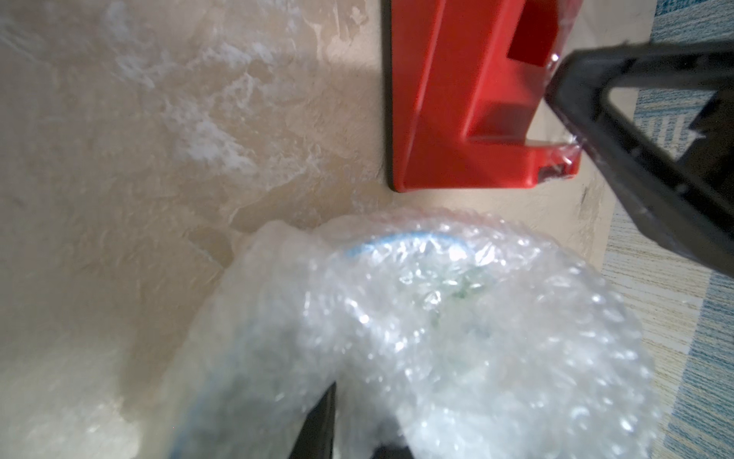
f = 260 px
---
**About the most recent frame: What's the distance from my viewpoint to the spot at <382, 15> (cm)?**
11.2 cm

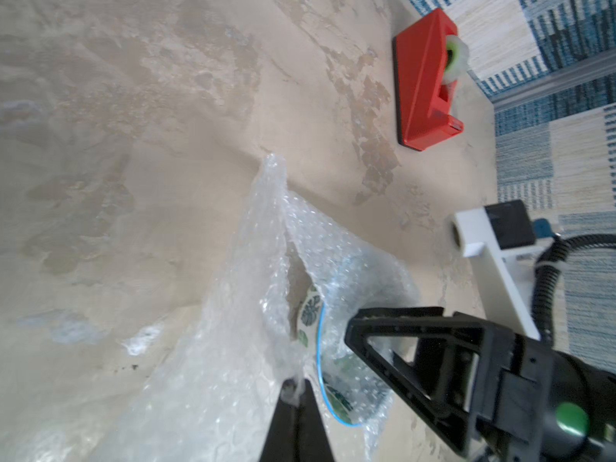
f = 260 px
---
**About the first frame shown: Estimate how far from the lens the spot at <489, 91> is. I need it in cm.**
9.8 cm

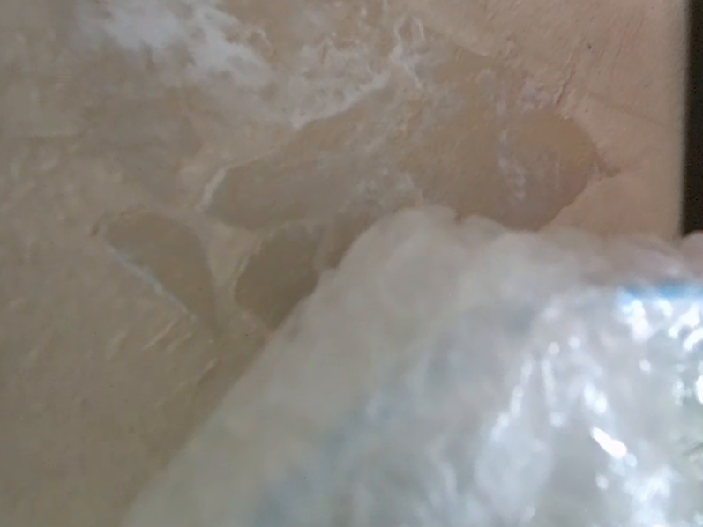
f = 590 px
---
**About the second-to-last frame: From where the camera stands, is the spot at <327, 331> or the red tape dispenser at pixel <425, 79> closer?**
The spot at <327, 331>

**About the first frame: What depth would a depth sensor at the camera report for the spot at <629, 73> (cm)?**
8.2 cm

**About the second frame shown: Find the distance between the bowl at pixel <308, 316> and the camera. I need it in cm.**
21.4 cm

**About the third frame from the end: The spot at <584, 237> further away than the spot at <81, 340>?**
Yes

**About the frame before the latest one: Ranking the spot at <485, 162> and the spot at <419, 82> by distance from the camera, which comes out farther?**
The spot at <485, 162>

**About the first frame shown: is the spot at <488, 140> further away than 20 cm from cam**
No

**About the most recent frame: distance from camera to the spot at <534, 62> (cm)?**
11.1 cm

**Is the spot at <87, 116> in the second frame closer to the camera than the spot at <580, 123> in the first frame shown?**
No

